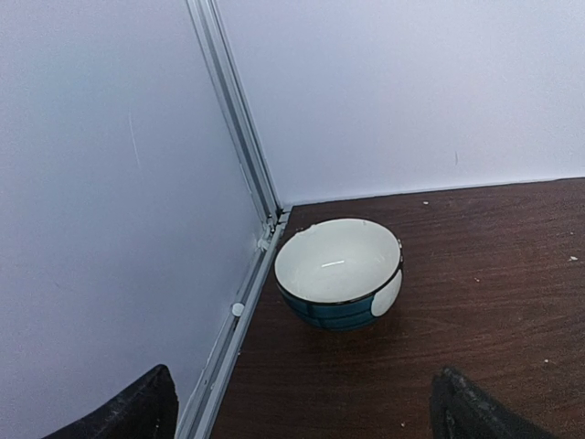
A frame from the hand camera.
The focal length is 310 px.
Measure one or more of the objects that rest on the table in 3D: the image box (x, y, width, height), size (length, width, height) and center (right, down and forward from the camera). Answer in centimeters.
- white and teal bowl: [275, 219, 128, 111]; [11.0, 11.0, 6.3]; [4.6, 5.8, 27.8] cm

